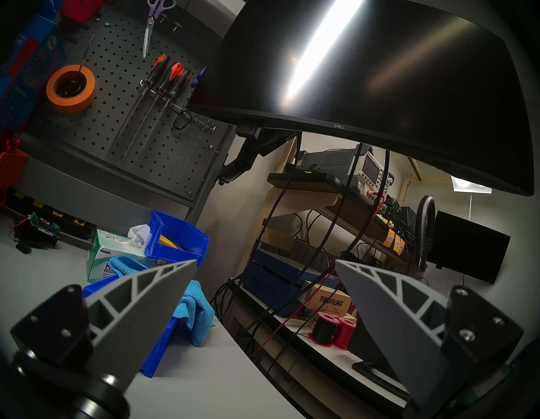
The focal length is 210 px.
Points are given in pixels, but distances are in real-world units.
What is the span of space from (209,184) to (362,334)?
1.831 feet

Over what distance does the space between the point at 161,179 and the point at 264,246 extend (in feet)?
1.563

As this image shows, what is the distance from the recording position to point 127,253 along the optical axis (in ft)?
1.206

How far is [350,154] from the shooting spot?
0.664 metres

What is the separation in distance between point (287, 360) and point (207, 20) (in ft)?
3.612

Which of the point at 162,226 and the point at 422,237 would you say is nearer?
the point at 162,226

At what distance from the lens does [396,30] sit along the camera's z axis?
27.9 centimetres

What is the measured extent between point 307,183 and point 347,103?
0.376 meters

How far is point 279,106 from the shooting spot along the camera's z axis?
319mm

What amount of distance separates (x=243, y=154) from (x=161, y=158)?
229mm

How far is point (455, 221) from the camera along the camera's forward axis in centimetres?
127.8

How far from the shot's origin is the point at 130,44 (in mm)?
438

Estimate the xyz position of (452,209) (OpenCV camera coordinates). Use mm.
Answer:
(1574, 15, 1511)

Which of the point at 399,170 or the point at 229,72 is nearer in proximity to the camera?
the point at 229,72

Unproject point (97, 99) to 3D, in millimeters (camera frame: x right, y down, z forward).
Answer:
(-412, -264, 422)

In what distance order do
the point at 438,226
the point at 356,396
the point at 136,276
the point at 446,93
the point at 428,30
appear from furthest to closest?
the point at 438,226 > the point at 356,396 > the point at 428,30 > the point at 446,93 > the point at 136,276

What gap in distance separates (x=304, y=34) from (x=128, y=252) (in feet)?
1.732

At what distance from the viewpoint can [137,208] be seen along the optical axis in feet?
1.592

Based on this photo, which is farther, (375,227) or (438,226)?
(438,226)

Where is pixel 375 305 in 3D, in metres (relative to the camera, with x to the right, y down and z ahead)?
(0.042, 0.038, 0.075)

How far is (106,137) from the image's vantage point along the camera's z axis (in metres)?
0.448

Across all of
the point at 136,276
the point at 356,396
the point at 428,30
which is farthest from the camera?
the point at 356,396

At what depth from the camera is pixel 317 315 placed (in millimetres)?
518
